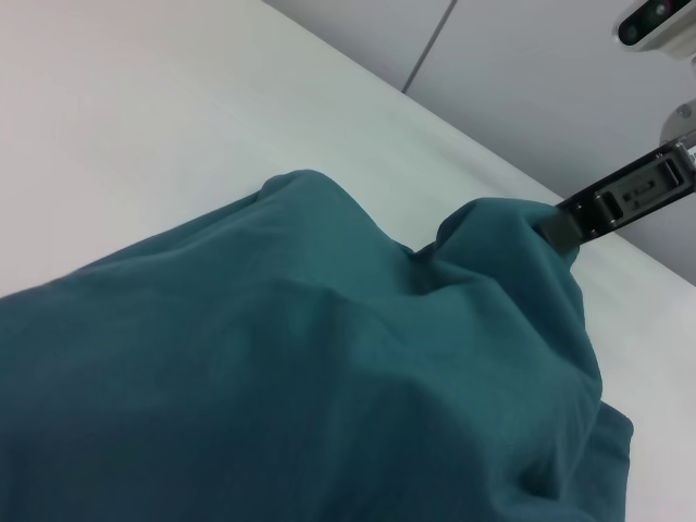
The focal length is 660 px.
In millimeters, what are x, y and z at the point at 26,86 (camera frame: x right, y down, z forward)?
(-176, -101, 375)

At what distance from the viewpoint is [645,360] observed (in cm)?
48.0

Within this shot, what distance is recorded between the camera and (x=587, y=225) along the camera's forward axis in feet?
1.17

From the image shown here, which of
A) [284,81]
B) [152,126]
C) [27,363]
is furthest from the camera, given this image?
[284,81]

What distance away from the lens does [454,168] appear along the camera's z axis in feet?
1.99

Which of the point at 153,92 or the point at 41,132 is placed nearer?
the point at 41,132

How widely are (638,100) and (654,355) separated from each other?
295 millimetres

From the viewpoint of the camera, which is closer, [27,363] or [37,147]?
[27,363]

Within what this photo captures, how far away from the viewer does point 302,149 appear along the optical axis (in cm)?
48.5

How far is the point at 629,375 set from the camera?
44.7cm

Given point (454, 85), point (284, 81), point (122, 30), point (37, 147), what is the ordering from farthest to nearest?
point (454, 85) > point (284, 81) > point (122, 30) > point (37, 147)

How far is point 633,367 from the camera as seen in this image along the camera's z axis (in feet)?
1.51

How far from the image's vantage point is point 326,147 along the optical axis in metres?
0.51

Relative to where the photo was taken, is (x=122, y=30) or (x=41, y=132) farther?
(x=122, y=30)

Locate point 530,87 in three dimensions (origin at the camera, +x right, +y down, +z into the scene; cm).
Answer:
(19.8, -18.7, 69.7)

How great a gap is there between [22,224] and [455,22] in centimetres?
54.3

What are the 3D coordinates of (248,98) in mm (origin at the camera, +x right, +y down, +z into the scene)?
(-70, -129, 510)

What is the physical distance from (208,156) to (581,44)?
0.44 meters

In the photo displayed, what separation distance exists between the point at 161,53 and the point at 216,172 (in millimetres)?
156

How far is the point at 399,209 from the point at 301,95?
0.16 meters

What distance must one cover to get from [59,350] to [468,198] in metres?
0.39

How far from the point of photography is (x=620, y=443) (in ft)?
1.18

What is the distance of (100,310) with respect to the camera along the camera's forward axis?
26.2cm
